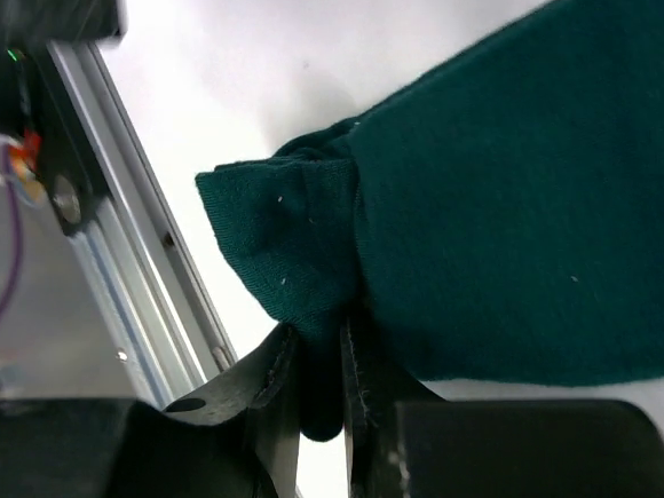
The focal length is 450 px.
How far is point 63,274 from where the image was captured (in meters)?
0.35

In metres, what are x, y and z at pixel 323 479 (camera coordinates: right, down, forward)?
(-0.004, 0.100, 0.194)

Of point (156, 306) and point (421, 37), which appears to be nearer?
point (421, 37)

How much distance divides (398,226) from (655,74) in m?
0.06

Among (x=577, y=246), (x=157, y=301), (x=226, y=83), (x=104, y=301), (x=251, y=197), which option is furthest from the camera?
(x=104, y=301)

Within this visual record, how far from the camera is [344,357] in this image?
0.327 feet

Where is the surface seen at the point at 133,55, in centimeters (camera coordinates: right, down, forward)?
(-9.6, -9.3, 22.0)

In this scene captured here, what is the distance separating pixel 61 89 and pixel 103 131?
0.05 metres

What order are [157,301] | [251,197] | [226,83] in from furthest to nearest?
[157,301] → [226,83] → [251,197]

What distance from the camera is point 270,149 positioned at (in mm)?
171

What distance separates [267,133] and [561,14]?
4.15 inches

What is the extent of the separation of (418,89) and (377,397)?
0.08 metres

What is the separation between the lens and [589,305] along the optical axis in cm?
9.9

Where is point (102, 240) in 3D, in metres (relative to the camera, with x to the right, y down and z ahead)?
(-0.147, -0.005, 0.290)

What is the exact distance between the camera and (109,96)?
24.8cm

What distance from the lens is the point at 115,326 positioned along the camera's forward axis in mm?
305

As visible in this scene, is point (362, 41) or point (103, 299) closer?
point (362, 41)

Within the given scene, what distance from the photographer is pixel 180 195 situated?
0.22 meters

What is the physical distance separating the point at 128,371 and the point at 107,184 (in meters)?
0.13

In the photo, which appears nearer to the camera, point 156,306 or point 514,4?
point 514,4

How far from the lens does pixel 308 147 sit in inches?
5.58

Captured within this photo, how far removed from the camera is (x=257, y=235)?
0.12 meters

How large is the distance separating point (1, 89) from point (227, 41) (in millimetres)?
183
